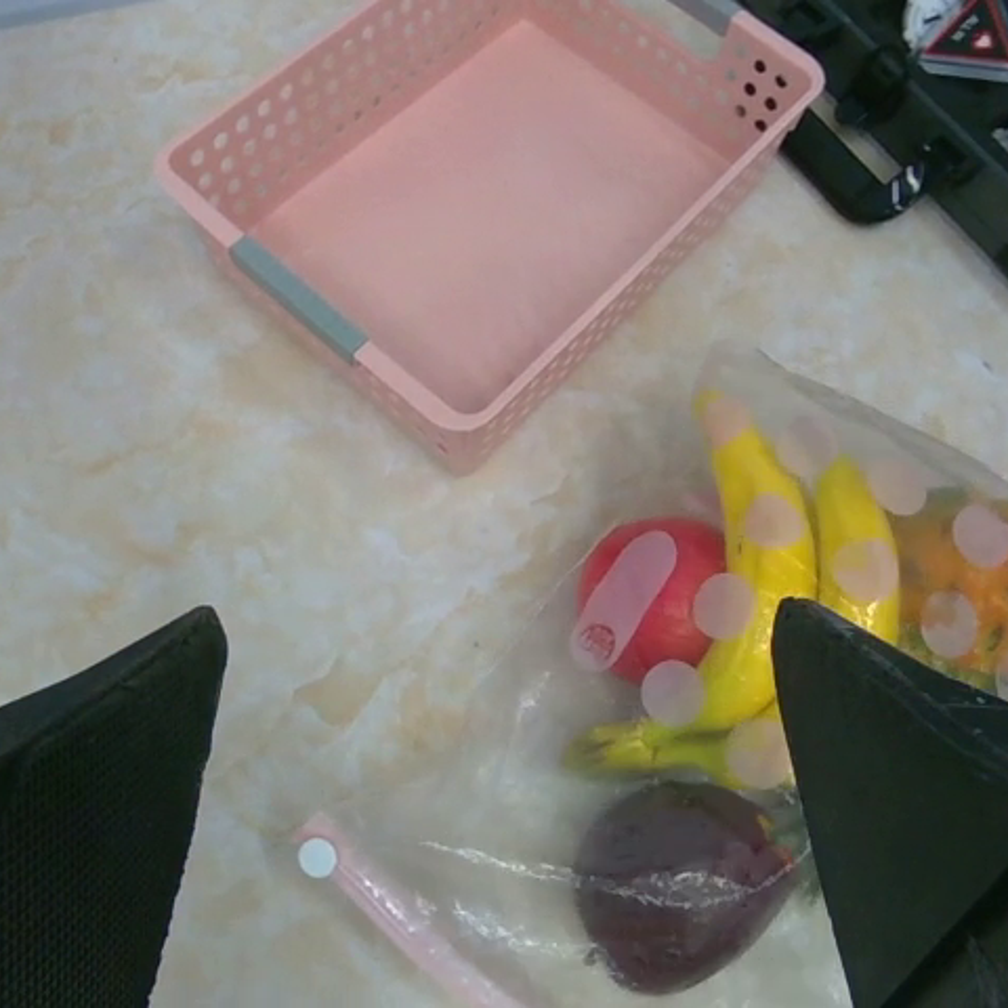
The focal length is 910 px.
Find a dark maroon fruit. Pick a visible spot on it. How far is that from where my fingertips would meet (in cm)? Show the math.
Where the fingertips would meet: pixel (503, 622), depth ≈ 14.9 cm
Dark maroon fruit: pixel (683, 870), depth ≈ 35.2 cm
Ahead = object depth − fingertip depth = 35.2 − 14.9 = 20.3 cm
Right of the fingertips ≈ 7.0 cm
Down from the fingertips ≈ 12.3 cm
Total distance = √(ahead² + right² + down²) = √(20.3² + 7.0² + 12.3²) = 24.7 cm
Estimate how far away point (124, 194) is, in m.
0.52
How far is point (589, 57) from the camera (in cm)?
57.5
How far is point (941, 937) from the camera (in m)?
0.09
